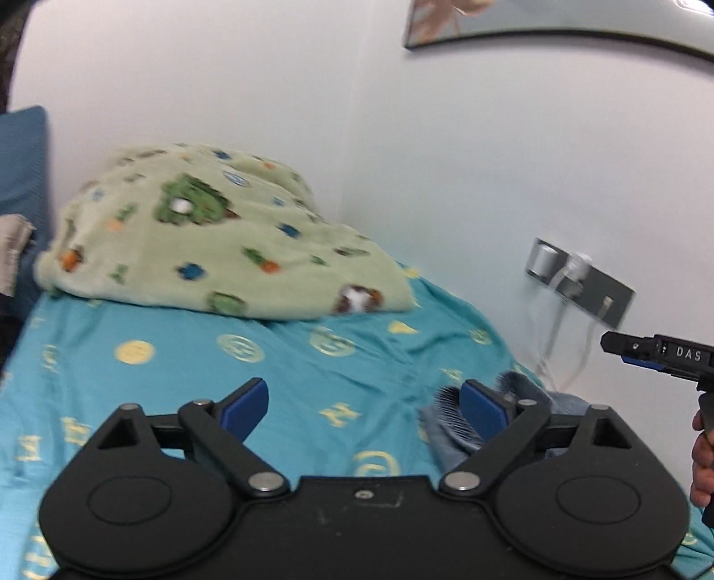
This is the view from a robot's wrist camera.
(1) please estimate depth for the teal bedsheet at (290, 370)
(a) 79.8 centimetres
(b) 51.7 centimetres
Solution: (b)
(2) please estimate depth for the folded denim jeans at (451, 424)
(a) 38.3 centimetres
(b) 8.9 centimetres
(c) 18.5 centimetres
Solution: (a)
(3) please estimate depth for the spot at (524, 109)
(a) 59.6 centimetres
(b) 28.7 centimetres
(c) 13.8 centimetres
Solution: (a)
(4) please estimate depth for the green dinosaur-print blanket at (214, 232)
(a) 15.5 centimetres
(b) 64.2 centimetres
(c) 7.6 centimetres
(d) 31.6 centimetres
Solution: (b)
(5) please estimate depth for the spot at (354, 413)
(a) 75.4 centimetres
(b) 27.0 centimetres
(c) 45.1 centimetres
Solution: (c)
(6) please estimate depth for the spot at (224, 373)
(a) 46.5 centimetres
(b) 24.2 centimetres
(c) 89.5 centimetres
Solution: (a)
